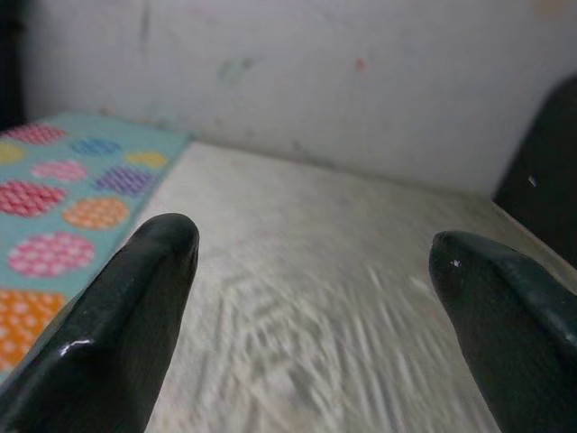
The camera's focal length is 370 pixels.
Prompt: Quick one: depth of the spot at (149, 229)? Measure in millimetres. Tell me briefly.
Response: The spot at (149, 229) sits 87 mm from the camera.

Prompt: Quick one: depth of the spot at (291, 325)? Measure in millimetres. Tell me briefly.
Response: The spot at (291, 325) sits 634 mm from the camera.

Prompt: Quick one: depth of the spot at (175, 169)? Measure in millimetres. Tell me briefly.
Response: The spot at (175, 169) sits 1060 mm from the camera.

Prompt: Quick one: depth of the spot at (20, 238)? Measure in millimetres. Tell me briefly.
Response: The spot at (20, 238) sits 657 mm from the camera.

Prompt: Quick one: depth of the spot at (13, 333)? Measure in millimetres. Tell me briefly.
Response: The spot at (13, 333) sits 496 mm from the camera.

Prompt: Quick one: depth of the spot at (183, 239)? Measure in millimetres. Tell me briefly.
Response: The spot at (183, 239) sits 88 mm from the camera.

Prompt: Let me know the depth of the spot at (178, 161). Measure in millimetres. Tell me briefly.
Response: The estimated depth of the spot at (178, 161) from the camera is 1117 mm.

